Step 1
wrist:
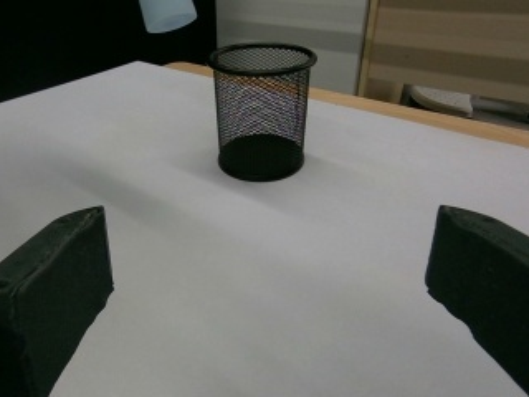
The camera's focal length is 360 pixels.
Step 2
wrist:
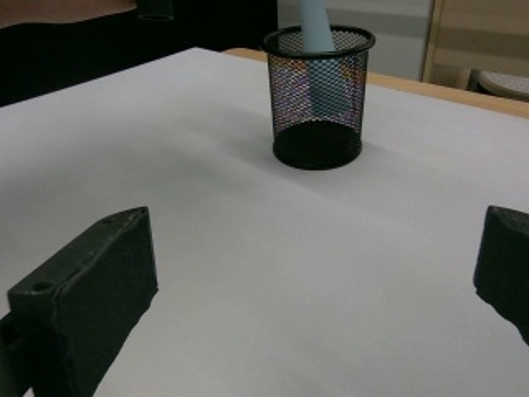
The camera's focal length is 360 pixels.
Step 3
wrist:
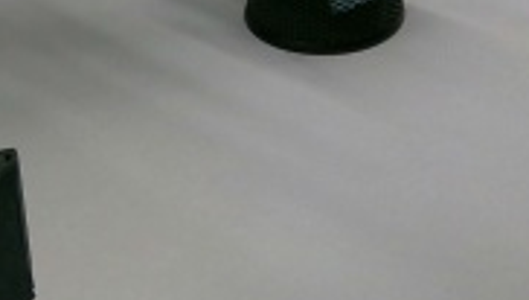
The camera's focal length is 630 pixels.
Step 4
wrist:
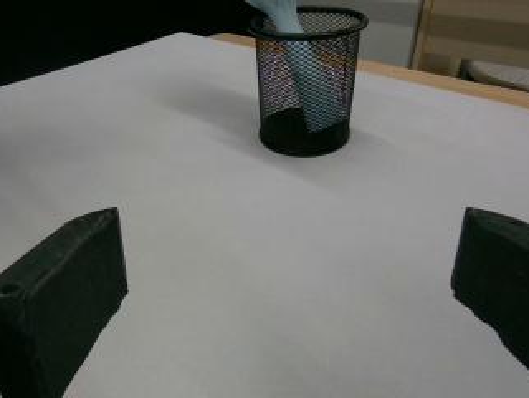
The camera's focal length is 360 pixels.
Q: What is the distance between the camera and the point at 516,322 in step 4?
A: 3.0 inches
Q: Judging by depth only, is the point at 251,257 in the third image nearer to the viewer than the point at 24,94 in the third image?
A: yep
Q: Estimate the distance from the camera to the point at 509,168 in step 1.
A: 13.4 inches
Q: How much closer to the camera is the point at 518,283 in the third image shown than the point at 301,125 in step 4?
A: 3.6 inches
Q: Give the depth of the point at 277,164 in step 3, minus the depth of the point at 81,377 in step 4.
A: 3.2 inches
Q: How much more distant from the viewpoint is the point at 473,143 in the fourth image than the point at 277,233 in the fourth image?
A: 2.8 inches
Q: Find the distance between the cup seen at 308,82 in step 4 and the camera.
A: 10.4 inches
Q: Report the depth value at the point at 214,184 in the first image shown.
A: 12.5 inches
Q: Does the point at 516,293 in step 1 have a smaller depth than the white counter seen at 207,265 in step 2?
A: yep
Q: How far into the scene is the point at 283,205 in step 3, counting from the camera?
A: 9.0 inches
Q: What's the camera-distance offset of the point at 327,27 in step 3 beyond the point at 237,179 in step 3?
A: 2.2 inches
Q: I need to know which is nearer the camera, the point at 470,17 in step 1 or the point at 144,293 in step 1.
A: the point at 144,293 in step 1
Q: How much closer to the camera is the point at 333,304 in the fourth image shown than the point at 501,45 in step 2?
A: 39.5 inches
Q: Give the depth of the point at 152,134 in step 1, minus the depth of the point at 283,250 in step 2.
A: 6.5 inches
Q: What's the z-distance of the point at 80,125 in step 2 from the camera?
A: 16.9 inches
